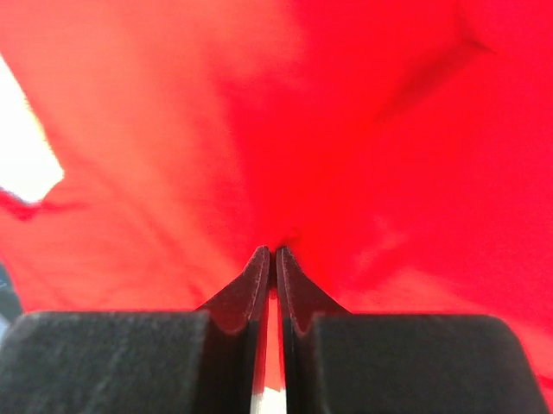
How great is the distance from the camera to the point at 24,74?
20.7 cm

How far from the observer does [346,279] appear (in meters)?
0.208

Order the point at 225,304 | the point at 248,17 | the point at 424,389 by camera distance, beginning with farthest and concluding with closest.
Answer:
the point at 248,17, the point at 225,304, the point at 424,389

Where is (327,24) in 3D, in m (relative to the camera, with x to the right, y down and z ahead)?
(0.022, -0.081, 0.146)

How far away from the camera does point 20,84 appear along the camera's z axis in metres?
0.212

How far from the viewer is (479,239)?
170 mm

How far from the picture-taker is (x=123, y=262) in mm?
266

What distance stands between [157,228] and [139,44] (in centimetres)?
11.8

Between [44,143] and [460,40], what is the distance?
253mm

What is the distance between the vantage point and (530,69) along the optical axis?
0.132 meters

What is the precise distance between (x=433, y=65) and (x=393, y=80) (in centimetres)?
1.7

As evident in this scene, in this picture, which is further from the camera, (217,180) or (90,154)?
(90,154)

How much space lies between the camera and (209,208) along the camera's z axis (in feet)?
0.705

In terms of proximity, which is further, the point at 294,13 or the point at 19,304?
the point at 19,304

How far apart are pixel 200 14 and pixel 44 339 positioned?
167 mm

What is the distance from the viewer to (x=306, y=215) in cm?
19.5

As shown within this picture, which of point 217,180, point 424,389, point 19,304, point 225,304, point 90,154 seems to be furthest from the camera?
point 19,304

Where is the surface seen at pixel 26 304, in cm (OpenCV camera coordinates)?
(-25.4, 9.5, 34.0)

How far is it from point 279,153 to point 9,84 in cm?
18.2

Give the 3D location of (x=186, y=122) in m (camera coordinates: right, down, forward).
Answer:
(-0.051, -0.050, 0.191)

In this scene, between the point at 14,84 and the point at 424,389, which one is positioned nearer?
the point at 424,389

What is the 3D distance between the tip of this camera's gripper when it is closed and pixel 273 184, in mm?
55

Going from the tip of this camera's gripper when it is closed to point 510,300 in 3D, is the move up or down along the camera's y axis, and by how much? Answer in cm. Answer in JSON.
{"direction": "down", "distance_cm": 2.9}

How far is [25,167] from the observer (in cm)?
24.7

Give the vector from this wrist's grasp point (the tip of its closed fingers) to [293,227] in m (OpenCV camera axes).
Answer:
(0.011, -0.009, 0.053)

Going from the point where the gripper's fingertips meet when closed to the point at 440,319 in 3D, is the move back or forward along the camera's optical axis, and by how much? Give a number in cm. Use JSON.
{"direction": "back", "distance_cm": 11.5}

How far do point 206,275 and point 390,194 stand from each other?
141mm
